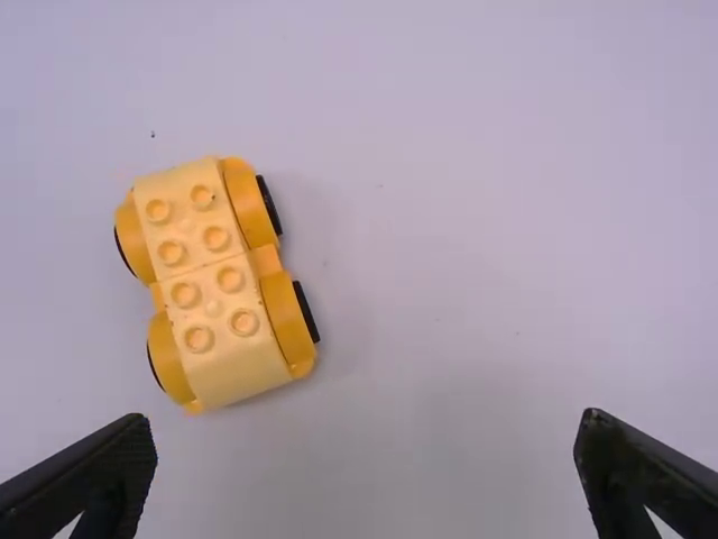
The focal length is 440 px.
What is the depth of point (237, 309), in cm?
14.7
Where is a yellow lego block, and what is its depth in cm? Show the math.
Location: (198, 229)
Opposite edges: (174, 168), (249, 395)
Apparent size = √((249 - 174)² + (395 - 168)²) = 239 px
Physical size ≈ 8.7 cm
Depth = focal length · physical size / apparent size = 440 · 8.7 / 239 = 16.0 cm
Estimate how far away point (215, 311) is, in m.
0.149
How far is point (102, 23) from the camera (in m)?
0.214
